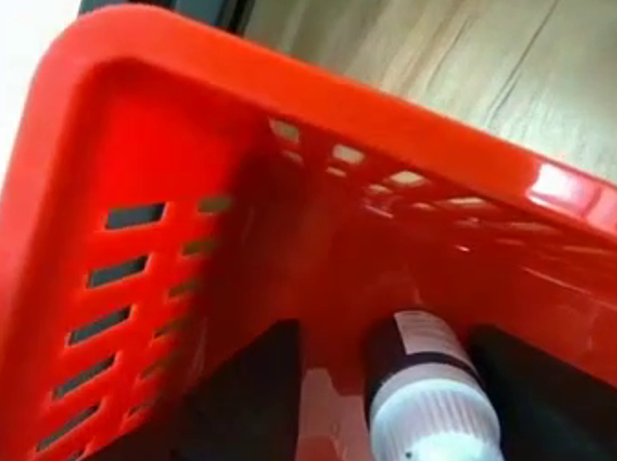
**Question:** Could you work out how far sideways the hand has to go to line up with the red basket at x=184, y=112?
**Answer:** 27 mm left.

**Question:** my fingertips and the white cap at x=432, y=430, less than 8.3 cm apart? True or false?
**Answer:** True.

